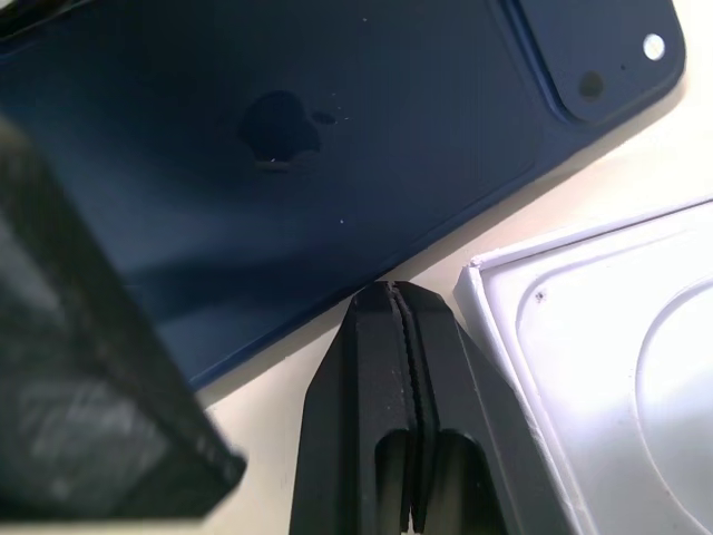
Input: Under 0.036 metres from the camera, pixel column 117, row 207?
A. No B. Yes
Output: A.
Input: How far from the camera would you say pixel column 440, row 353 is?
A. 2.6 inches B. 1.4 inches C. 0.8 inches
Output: A.
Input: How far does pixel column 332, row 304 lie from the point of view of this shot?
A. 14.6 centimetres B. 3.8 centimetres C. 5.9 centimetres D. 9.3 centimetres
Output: D.
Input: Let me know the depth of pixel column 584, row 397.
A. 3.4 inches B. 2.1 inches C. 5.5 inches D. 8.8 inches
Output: A.
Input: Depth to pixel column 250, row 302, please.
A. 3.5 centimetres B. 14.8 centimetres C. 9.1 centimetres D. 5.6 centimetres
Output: C.
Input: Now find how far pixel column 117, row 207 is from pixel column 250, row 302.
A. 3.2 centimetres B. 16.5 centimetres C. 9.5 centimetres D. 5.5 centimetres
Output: A.
